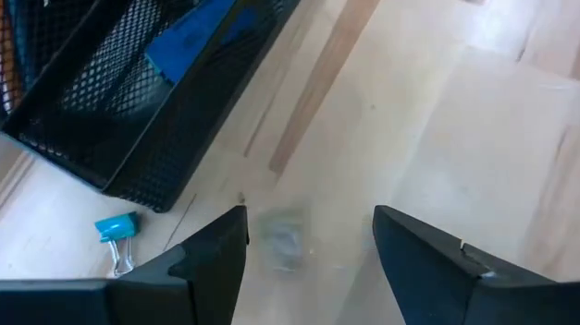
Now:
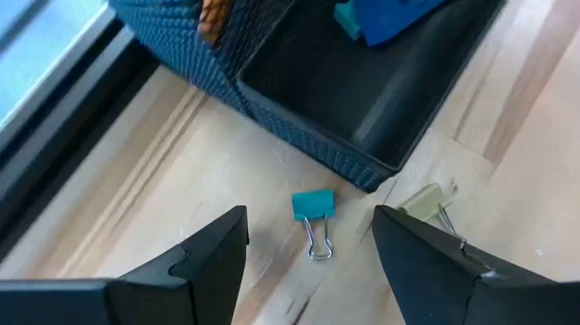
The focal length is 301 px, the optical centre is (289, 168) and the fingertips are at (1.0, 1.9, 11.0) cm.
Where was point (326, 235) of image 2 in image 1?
[129, 254]
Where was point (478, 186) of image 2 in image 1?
[263, 196]
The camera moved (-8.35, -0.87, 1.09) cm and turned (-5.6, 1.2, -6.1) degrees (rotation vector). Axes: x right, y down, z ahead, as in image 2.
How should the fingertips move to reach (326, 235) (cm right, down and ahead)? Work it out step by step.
Match in image 1: (129, 254)
Lens distortion: small
Without the rotation = (129, 254) rotated by (5.6, -1.2, 6.1) degrees = (117, 206)
Parallax in x = 117 − 326 = -209 px
Pixels from centre = 117 − 289 = -172 px
Depth = (focal length × move right − pixels from centre × move ahead) / parallax = (301 × (-8.35) − (-172) × 1.09) / (-209) = (-2513.35 − (-187.48)) / (-209) = -2325.87 / (-209) = 11.1 cm
Right of the camera = (x − centre x) × depth / focal length = (326 − 289) × 11.1 / 301 = 1.4 cm
Down from the camera = (y − centre y) × depth / focal length = (235 − 168) × 11.1 / 301 = 2.5 cm
Offset = (right, down, depth) − fingertips = (1.4, 2.5, 11.1) − (1.0, 1.9, 11.0) = (0.4, 0.6, 0.1) cm
Between the fingers? yes
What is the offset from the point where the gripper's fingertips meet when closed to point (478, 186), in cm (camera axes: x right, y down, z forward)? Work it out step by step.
Match in image 1: (263, 196)
Lens distortion: small
Without the rotation = (263, 196) rotated by (5.6, -1.2, 6.1) degrees = (255, 163)
Parallax in x = 255 − 478 = -223 px
Pixels from centre = 255 − 289 = -34 px
Depth = (focal length × move right − pixels from centre × move ahead) / parallax = (301 × (-8.35) − (-34) × 1.09) / (-223) = (-2513.35 − (-37.06)) / (-223) = -2476.29 / (-223) = 11.1 cm
Right of the camera = (x − centre x) × depth / focal length = (478 − 289) × 11.1 / 301 = 7.0 cm
Down from the camera = (y − centre y) × depth / focal length = (186 − 168) × 11.1 / 301 = 0.7 cm
Offset = (right, down, depth) − fingertips = (7.0, 0.7, 11.1) − (1.0, 1.9, 11.0) = (6.0, -1.2, 0.1) cm
Between the fingers? no
